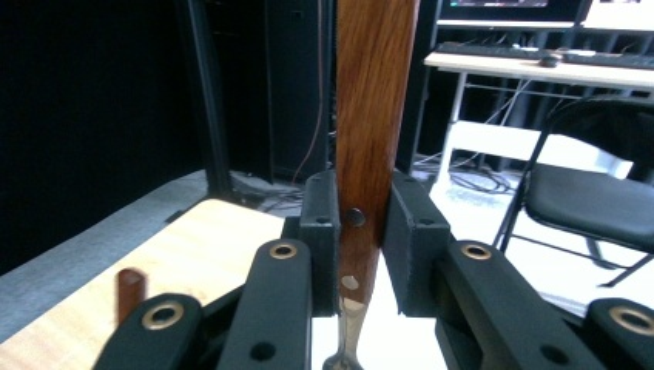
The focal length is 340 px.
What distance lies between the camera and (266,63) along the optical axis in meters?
1.452

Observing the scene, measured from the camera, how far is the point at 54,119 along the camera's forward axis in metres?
1.047

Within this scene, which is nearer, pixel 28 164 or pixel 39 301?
pixel 28 164

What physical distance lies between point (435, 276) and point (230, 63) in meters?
1.574

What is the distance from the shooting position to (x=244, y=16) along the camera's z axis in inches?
53.78

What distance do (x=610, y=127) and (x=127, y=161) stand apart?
5.044ft

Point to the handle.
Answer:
[375, 114]

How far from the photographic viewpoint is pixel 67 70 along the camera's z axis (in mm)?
1049

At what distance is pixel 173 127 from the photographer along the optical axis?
4.762 ft

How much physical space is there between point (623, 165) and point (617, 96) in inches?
35.46

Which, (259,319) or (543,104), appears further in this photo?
(543,104)

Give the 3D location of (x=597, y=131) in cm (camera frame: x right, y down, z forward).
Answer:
(66.4, -12.9, 81.4)

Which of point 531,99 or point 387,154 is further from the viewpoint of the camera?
point 531,99

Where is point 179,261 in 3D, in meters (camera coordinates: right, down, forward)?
(-0.217, 0.114, 0.495)

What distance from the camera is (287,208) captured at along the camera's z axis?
5.556 ft

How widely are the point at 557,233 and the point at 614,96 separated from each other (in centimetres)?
95.2

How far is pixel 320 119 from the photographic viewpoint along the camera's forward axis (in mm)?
1535

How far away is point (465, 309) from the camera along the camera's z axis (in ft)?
0.203
